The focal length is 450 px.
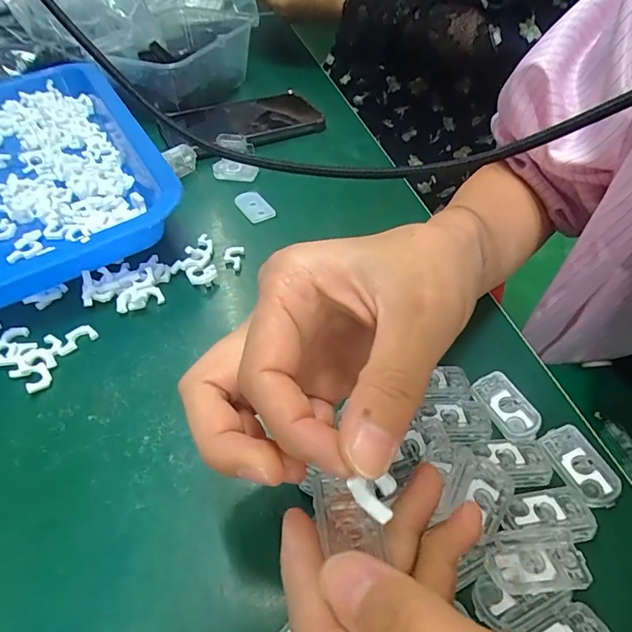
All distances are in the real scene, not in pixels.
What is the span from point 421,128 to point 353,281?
54.7 cm

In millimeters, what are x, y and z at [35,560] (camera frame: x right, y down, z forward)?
(-116, 101, 189)

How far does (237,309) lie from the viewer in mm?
283

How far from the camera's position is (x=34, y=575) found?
185 millimetres

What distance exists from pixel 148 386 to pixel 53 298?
97 mm

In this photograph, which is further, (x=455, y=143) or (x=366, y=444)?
(x=455, y=143)

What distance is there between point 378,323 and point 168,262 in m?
0.202

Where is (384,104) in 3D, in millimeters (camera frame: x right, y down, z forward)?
(94, -289, 622)

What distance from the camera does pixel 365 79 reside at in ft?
2.015

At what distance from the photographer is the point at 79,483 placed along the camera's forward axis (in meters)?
0.210

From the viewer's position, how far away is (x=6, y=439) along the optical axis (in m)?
0.225

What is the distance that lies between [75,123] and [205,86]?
0.126 meters

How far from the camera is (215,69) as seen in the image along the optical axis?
456 mm

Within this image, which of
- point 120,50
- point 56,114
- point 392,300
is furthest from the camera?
point 120,50

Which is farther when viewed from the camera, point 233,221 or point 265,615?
point 233,221

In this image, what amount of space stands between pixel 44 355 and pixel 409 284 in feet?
0.700

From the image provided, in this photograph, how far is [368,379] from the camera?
0.130m

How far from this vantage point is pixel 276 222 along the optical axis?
347mm

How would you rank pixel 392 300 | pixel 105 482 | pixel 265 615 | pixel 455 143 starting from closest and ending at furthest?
pixel 392 300 < pixel 265 615 < pixel 105 482 < pixel 455 143

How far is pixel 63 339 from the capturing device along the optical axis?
262 mm

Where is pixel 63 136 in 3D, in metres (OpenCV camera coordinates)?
(-0.222, -0.157, 0.399)

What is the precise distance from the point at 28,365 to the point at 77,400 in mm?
36

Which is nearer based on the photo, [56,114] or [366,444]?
[366,444]
